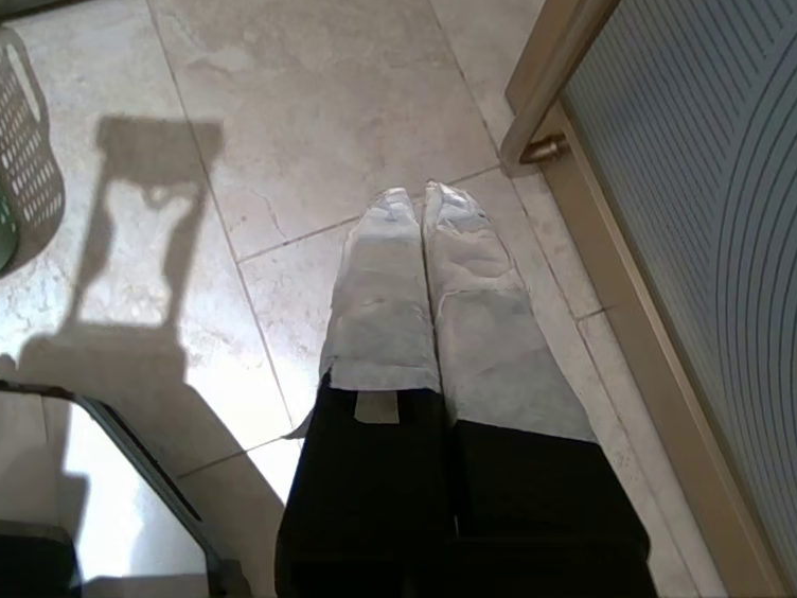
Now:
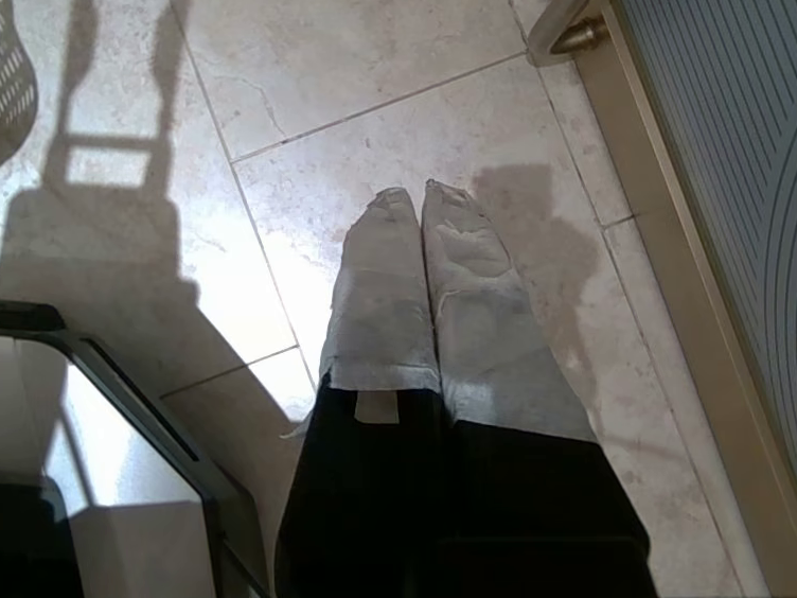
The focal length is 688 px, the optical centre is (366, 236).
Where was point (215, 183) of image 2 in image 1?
[221, 281]
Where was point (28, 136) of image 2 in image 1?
[52, 238]
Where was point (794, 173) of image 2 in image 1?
[727, 248]
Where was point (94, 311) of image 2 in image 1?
[103, 399]
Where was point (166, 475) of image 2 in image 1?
[173, 533]
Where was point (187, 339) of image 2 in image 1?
[189, 427]
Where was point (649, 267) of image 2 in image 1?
[621, 356]
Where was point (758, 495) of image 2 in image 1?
[742, 577]
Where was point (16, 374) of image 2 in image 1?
[41, 429]
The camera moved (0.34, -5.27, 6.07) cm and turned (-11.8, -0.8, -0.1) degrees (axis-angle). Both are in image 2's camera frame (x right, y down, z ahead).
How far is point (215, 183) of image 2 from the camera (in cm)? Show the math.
Match in image 1: (221, 281)
Lens distortion: small
Corrected for the turn = (221, 281) rotated by (11.8, 0.8, 0.1) degrees = (230, 138)
Shift in y = 138 − 183 = -45 px
Pixels from centre = 138 − 236 = -98 px
Depth = (focal length × move down − pixels from centre × move ahead) ÷ shift = (688 × (-5.27) − (-98) × 6.07) ÷ (-45) = (-3625.76 − (-594.86)) ÷ (-45) = -3030.9 ÷ (-45) = 67.4 cm
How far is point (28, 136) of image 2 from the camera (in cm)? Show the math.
Match in image 1: (52, 238)
Lens distortion: small
Corrected for the turn = (52, 238) rotated by (11.8, 0.8, 0.1) degrees = (57, 94)
Shift in y = 94 − 136 = -42 px
Pixels from centre = 94 − 236 = -142 px
Depth = (focal length × move down − pixels from centre × move ahead) ÷ shift = (688 × (-5.27) − (-142) × 6.07) ÷ (-42) = (-3625.76 − (-861.94)) ÷ (-42) = -2763.82 ÷ (-42) = 65.8 cm
